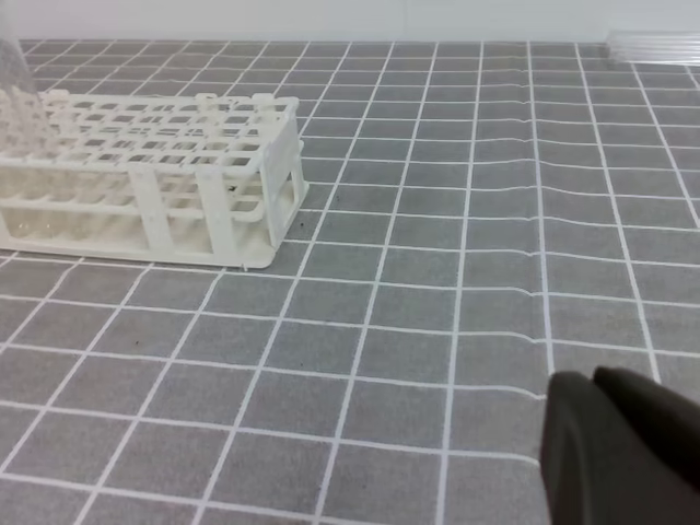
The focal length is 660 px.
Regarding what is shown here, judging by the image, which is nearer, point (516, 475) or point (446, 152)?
point (516, 475)

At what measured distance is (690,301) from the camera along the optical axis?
0.342m

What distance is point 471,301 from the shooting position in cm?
35.2

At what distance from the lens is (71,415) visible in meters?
0.308

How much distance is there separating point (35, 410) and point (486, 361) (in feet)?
0.695

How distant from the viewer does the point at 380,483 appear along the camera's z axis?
265 mm

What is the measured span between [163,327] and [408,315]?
0.129 meters

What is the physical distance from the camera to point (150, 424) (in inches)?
11.78

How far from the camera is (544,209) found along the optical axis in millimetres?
420

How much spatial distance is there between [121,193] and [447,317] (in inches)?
7.76

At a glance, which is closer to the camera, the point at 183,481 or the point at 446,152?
the point at 183,481

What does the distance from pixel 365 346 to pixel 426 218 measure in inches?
4.87

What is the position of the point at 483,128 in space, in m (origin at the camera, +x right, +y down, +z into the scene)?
(0.114, -0.119, 0.521)

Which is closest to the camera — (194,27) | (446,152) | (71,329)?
(71,329)

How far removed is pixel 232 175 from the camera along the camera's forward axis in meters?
0.353

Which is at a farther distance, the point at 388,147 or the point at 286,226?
the point at 388,147

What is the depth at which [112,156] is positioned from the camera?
38.0 cm

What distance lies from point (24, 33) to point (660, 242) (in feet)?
2.483

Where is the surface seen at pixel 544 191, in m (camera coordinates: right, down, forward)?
(0.135, -0.058, 0.437)

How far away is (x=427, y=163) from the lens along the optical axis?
481 millimetres

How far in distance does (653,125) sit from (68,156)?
1.356 ft

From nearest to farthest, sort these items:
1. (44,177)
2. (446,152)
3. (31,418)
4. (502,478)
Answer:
(502,478)
(31,418)
(44,177)
(446,152)

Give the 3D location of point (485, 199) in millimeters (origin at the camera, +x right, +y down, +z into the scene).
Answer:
(96, -53, 434)
